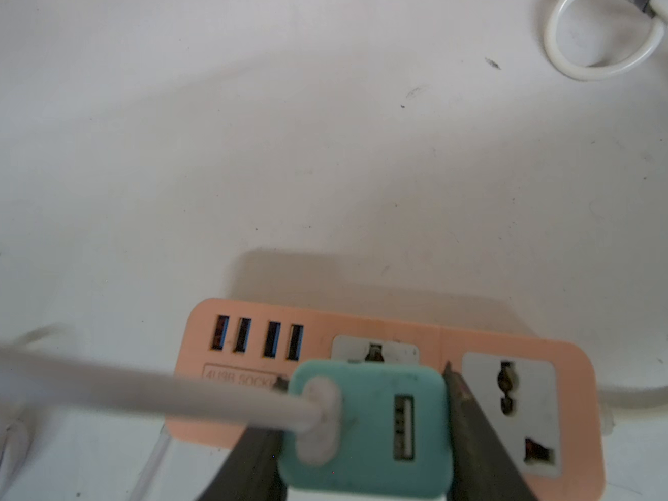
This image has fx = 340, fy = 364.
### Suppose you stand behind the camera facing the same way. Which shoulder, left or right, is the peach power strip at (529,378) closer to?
Right.

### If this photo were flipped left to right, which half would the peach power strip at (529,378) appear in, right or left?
Left.

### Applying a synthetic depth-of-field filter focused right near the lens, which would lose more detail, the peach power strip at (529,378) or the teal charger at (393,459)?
The peach power strip.

